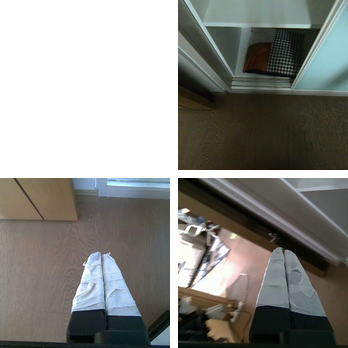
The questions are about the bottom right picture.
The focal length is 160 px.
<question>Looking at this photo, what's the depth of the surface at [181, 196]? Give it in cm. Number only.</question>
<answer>53.5</answer>
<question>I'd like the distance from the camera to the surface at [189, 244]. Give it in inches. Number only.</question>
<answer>153.0</answer>
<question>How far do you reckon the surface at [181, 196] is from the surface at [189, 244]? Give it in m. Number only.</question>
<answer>3.681</answer>
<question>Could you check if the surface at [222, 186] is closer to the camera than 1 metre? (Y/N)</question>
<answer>Y</answer>
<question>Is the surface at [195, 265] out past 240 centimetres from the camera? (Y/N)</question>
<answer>Y</answer>
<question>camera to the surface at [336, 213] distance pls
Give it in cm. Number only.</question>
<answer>66.2</answer>
